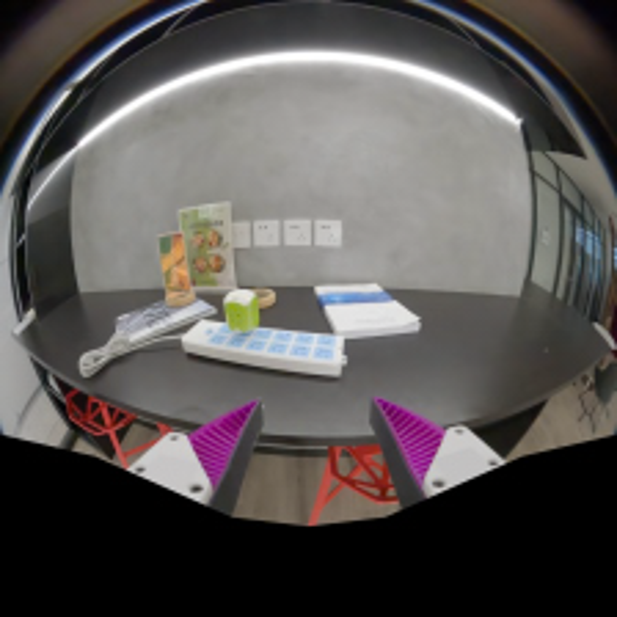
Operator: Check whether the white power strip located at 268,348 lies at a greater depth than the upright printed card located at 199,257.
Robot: No
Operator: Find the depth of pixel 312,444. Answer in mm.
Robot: ~294 mm
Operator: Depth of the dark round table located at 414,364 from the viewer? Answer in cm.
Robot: ~42.9 cm
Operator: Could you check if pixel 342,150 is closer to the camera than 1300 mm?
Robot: Yes
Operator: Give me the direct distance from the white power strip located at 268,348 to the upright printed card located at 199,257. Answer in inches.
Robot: ~20.3 in
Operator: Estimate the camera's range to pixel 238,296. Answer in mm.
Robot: ~439 mm
